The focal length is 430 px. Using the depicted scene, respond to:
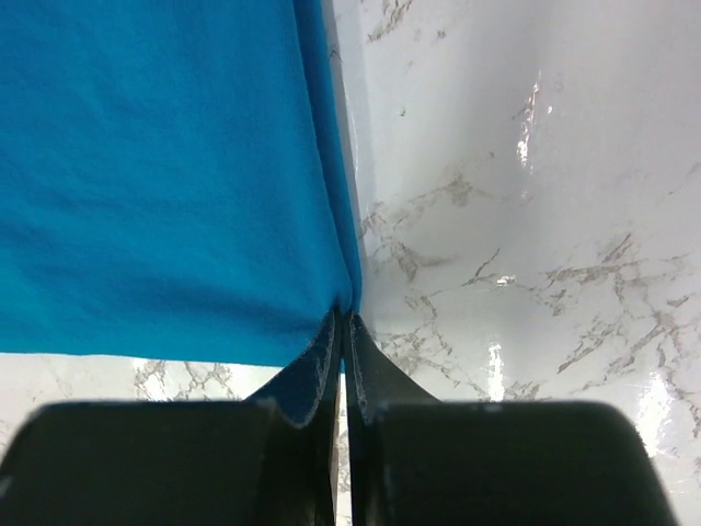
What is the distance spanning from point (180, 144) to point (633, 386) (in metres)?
0.17

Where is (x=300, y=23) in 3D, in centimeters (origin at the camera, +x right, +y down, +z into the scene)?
(-1.2, -6.1, 10.7)

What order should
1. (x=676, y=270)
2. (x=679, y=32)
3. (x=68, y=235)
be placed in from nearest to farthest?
1. (x=679, y=32)
2. (x=676, y=270)
3. (x=68, y=235)

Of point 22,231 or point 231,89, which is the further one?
point 22,231

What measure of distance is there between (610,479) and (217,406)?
30mm

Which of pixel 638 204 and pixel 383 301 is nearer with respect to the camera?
pixel 638 204

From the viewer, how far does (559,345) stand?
142mm

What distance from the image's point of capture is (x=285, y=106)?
116mm

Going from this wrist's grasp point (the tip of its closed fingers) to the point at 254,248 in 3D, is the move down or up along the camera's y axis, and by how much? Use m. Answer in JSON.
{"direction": "up", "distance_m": 0.026}

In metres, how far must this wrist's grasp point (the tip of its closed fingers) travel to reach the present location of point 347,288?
0.01

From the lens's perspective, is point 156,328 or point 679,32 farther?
point 156,328

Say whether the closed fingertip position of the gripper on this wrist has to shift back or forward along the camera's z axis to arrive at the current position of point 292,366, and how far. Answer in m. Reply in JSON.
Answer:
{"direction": "back", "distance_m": 0.052}

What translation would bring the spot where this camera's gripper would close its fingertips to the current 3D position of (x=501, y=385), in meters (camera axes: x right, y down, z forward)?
(0.058, 0.024, 0.007)

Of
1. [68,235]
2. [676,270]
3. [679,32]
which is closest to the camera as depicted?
[679,32]

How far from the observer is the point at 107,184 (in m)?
0.14

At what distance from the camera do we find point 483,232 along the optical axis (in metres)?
0.13

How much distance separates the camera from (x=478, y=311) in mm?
143

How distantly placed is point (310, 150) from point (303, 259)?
0.04m

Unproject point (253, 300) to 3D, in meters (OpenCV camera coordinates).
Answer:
(-0.034, 0.013, 0.153)

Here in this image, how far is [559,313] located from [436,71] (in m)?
0.08

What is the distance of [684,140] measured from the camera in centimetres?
10.4

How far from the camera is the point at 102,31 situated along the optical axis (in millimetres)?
117

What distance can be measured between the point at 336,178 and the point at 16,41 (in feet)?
0.34

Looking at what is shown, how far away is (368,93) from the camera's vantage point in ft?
0.38

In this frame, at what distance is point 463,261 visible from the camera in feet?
0.44

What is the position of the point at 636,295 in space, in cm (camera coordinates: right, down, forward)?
(8.6, 0.9, 12.7)

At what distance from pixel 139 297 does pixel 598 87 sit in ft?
0.54
